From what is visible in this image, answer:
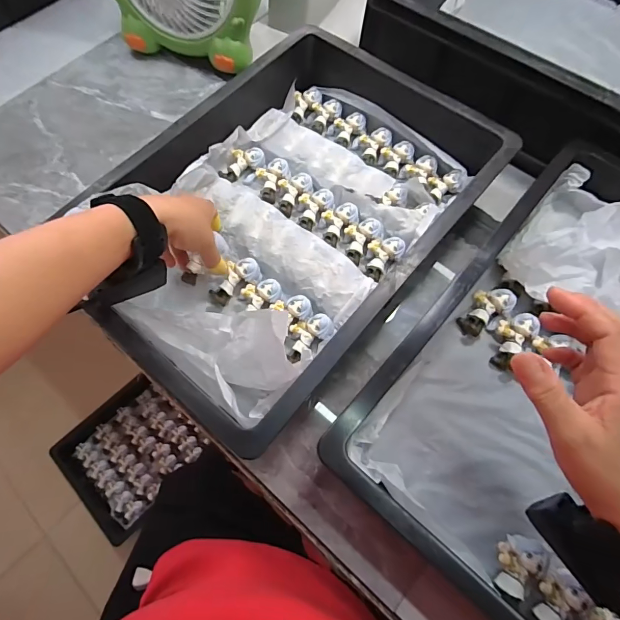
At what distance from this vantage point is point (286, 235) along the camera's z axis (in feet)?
1.483

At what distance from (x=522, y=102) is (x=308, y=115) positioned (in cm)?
25.7

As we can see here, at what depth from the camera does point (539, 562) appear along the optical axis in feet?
1.105

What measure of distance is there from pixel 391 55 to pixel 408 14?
0.192ft

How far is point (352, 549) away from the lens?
357 millimetres

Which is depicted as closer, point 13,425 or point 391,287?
point 391,287

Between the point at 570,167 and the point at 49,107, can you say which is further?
the point at 49,107

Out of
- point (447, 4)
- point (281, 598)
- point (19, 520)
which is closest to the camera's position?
point (281, 598)

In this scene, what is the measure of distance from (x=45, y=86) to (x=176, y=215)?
469 mm

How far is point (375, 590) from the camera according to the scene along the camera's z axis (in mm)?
349

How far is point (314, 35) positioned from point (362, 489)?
0.519 m

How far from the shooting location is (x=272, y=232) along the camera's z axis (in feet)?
1.470

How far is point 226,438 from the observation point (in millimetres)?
311

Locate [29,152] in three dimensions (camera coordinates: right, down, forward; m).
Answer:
(-0.392, -0.220, 0.516)

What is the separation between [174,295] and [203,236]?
10.9 centimetres

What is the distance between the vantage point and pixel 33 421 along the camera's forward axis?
130.1cm

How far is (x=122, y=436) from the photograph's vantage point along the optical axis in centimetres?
106.4

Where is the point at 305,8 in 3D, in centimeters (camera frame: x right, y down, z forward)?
(-1.1, -45.5, 60.3)

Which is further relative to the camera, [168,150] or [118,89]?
[118,89]

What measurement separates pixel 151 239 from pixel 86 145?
346 millimetres

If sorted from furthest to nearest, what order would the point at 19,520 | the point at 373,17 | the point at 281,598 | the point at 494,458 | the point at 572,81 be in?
the point at 19,520
the point at 373,17
the point at 572,81
the point at 494,458
the point at 281,598

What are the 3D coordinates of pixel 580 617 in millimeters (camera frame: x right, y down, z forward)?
(211, 244, 333)

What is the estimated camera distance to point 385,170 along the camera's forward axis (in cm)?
52.0
